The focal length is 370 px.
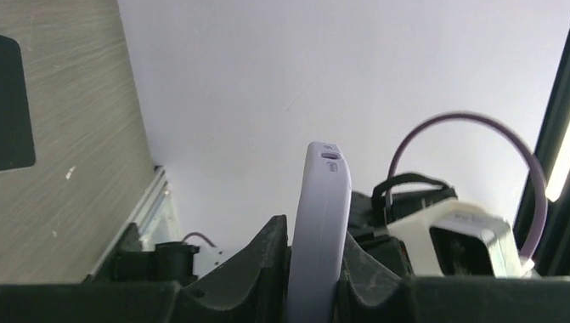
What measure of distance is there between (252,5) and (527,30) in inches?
22.97

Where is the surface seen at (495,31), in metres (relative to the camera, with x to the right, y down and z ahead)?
(0.450, -0.279, 0.759)

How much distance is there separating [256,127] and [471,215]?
2.193 feet

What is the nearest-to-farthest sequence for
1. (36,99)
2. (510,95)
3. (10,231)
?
(10,231) → (36,99) → (510,95)

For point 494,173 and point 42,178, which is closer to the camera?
point 42,178

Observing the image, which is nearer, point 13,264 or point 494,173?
point 13,264

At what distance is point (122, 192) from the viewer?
0.698 meters

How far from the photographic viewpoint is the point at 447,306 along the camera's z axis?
0.031 meters

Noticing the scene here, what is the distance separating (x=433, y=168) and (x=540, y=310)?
3.095ft

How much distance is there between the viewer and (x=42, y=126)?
487mm

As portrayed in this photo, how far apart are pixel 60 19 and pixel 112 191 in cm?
28.0

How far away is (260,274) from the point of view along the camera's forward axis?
0.082 m

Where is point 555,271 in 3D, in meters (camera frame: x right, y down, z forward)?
(1.903, 0.774, 2.414)

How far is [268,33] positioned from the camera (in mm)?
768

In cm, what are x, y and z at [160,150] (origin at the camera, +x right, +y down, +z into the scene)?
(-29.2, -2.6, 88.3)

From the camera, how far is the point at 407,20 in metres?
0.753

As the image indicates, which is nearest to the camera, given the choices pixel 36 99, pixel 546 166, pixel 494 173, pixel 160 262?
pixel 36 99

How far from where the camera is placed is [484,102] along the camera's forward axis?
0.828 m

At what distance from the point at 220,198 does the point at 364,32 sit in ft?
1.712

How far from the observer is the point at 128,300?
0.110 feet

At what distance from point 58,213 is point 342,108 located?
580 millimetres

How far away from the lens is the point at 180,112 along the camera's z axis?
0.843 m

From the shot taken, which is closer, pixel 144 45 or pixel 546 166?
pixel 144 45
